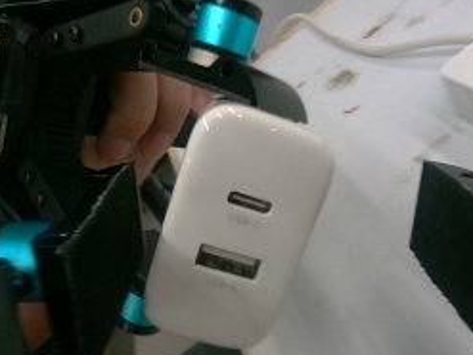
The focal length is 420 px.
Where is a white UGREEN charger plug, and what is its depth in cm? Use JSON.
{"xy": [203, 277], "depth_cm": 10.0}
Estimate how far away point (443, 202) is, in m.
0.101
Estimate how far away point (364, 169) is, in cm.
26.5
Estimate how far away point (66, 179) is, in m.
0.150
